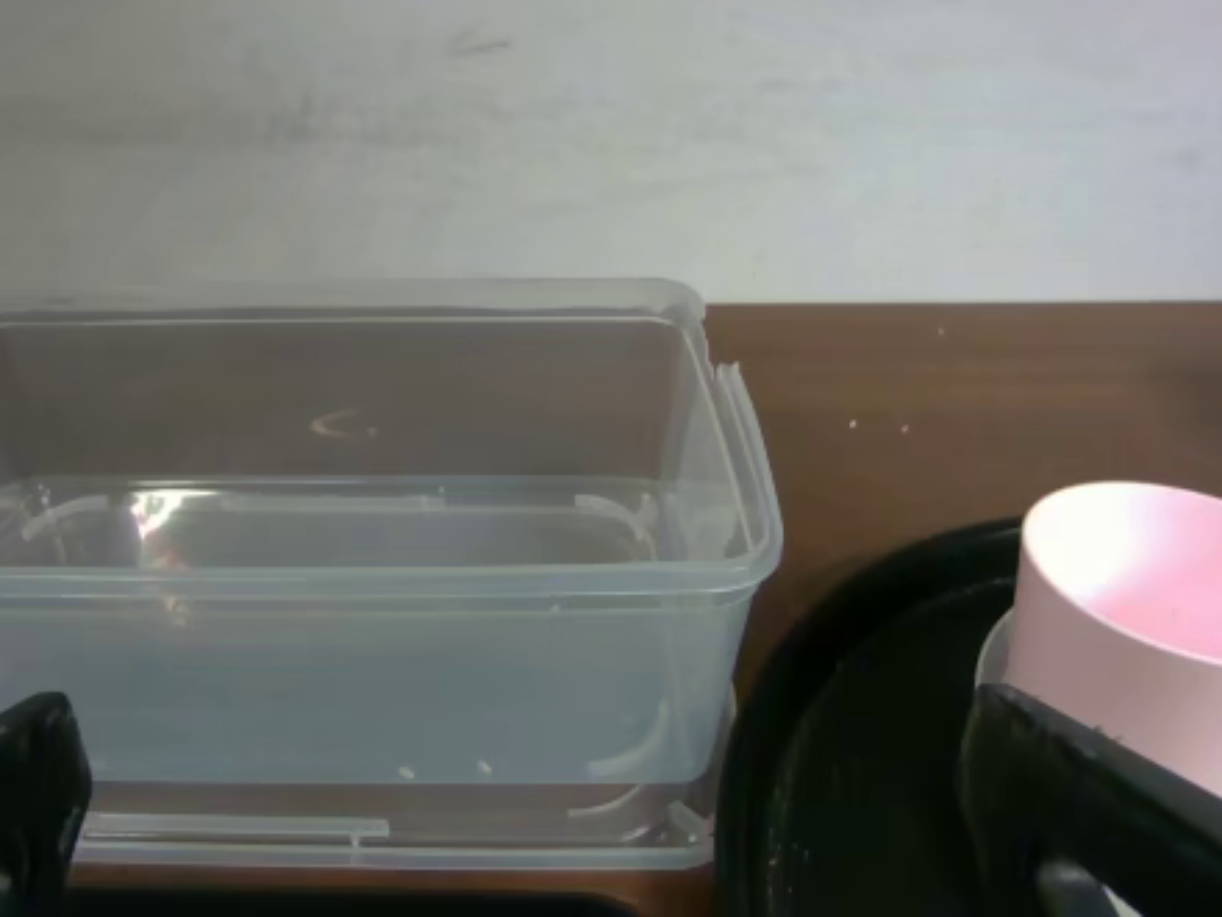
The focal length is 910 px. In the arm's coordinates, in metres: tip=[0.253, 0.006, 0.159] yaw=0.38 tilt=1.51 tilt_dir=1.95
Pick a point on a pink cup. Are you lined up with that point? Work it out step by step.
Pink cup: pixel (1195, 623)
Spot straight below the gripper: below the picture
Offset right in the picture ≈ 0.192 m
Offset up in the picture ≈ 0.130 m
Picture right, in the arm's axes = (cos(yaw), sin(yaw)) = (cos(0.38), sin(0.38)) = (0.929, 0.371)
Picture up, in the arm's axes = (-sin(yaw), cos(yaw)) = (-0.371, 0.929)
Move = offset right × picture right + offset up × picture up = 0.192 × (0.929, 0.371) + 0.130 × (-0.371, 0.929) = (0.130, 0.192) m
New position = tip + move = (0.253, 0.006) + (0.130, 0.192) = (0.383, 0.198) m
Distance to move = √(0.130² + 0.192²) = 0.232 m
Lined up (within 0.02 m)? 0.232 ≥ 0.02, so no
